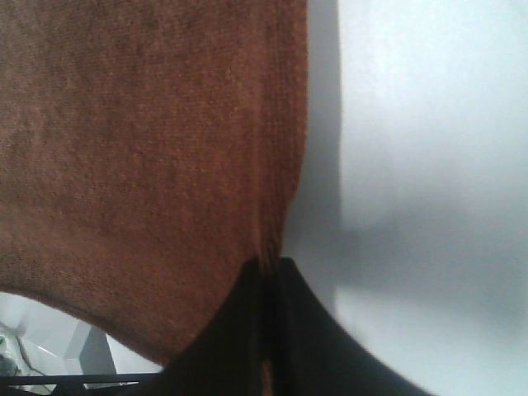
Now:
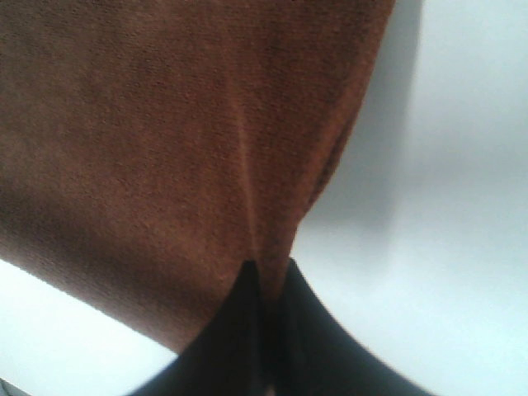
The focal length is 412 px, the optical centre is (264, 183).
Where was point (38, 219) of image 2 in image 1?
out of view
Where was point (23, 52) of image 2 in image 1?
out of view
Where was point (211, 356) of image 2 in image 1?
on the gripper
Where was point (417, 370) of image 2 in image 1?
out of view
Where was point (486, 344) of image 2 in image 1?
out of view
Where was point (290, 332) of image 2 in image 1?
on the gripper
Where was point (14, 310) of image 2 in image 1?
out of view
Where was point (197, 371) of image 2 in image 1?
on the gripper
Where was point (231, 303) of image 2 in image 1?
on the gripper
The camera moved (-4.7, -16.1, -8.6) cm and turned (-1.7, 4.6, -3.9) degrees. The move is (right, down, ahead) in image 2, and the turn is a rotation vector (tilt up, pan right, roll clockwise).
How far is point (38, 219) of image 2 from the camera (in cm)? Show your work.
Same point in image 1: out of view, so can't triangulate
Depth ≈ 16.6 cm
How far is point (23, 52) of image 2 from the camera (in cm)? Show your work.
Same point in image 1: out of view, so can't triangulate
Depth ≈ 16.8 cm
